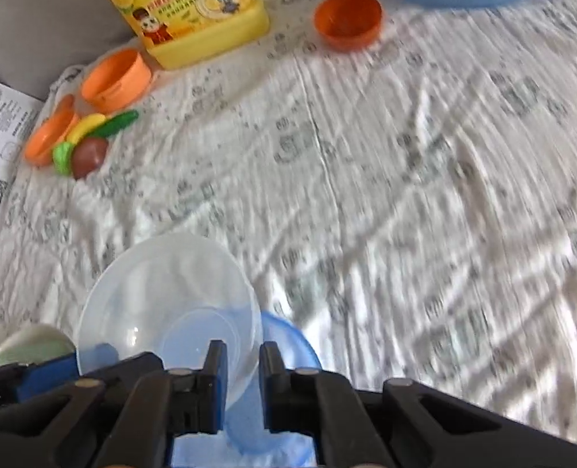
What distance separates the white bowl at (30, 344) from the camera, in mm? Answer in JSON. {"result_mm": 321}
What distance separates the light blue bowl at (295, 334) from the camera, in mm? Answer in JSON. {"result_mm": 216}
What distance separates the point at (142, 319) from the camera, in mm? Answer in JSON. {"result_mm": 176}
What distance separates the point at (522, 164) from the camera, in mm? Answer in JSON. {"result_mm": 264}
What distance separates the point at (116, 325) from the camera, in mm? Answer in JSON. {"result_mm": 173}
What distance separates the point at (500, 346) from the camera, in mm? Answer in JSON. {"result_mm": 214}
camera to the point at (413, 89) distance pls
[mm] Answer in JSON. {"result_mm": 333}
